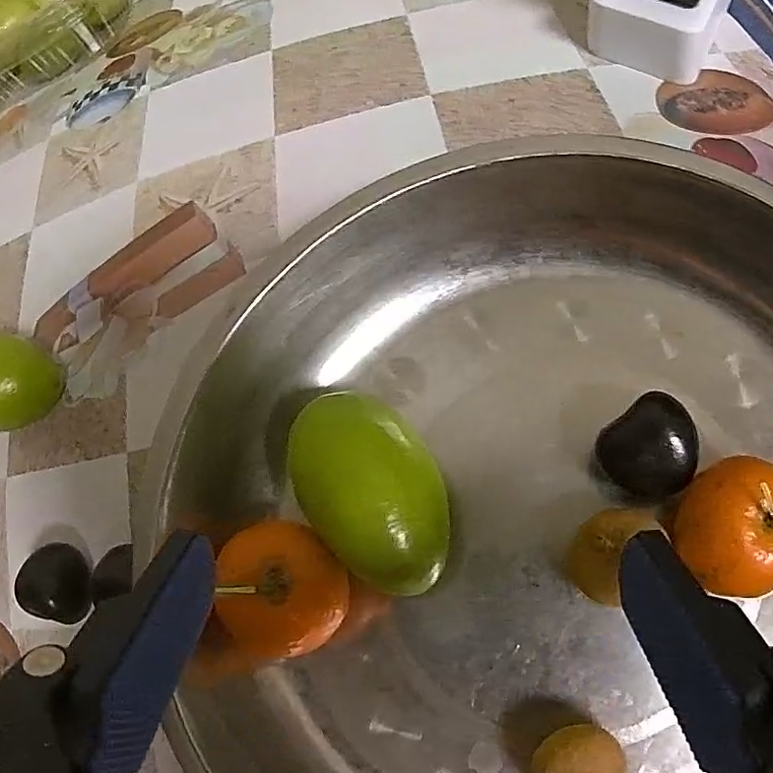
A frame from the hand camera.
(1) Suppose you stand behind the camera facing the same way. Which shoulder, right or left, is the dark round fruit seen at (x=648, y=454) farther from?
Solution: left
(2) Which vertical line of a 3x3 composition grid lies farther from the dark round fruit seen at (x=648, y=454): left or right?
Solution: left
